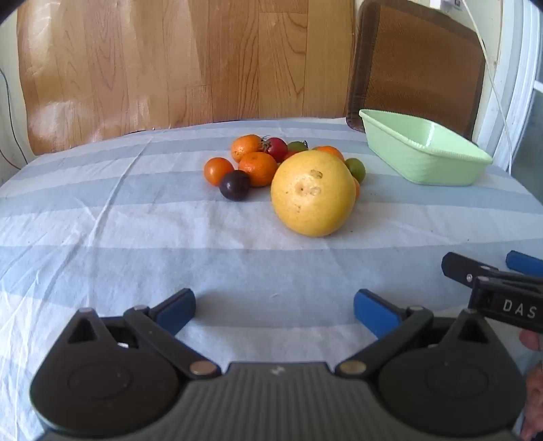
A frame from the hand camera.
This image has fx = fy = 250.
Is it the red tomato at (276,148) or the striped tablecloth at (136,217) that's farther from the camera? red tomato
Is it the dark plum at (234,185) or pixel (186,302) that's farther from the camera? dark plum at (234,185)
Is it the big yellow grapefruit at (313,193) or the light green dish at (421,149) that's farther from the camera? light green dish
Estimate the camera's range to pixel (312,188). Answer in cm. 17.1
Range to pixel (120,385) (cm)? 4.5
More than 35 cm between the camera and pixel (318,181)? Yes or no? no
